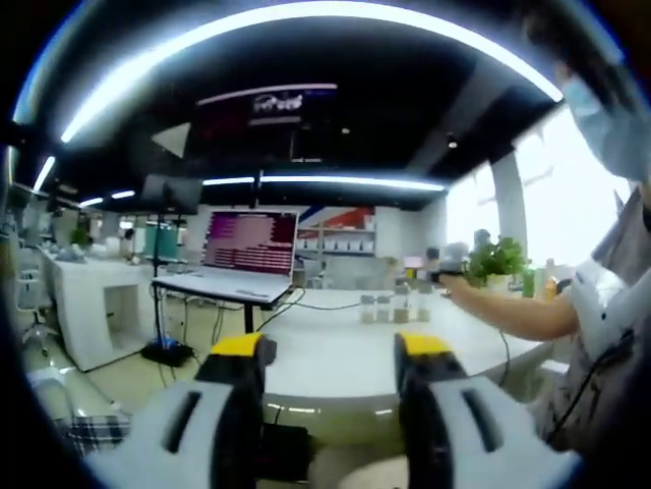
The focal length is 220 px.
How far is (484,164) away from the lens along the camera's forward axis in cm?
287.2

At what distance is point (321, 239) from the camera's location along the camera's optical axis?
218.71 inches

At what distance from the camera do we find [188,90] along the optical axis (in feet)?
5.579

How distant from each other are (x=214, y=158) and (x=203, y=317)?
2.870m

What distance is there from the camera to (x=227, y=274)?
649 millimetres

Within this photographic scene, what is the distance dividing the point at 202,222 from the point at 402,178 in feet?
16.719

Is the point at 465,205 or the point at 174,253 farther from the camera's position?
the point at 465,205

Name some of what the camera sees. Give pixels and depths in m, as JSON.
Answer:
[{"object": "table", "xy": [336, 357], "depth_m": 0.389}]

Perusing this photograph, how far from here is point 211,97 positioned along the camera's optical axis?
635 millimetres

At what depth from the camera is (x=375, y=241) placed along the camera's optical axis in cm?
550.1

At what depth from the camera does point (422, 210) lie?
18.498ft

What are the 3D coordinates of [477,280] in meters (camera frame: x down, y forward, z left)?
(0.246, 1.094, -0.929)

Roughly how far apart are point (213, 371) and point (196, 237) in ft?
19.336

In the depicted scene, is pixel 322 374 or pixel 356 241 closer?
pixel 322 374

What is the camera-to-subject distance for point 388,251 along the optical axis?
544.0cm

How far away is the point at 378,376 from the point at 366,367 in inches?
1.57

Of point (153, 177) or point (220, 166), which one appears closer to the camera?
point (220, 166)

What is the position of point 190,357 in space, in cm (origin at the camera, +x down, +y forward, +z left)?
(107.7, 144.6, 130.8)
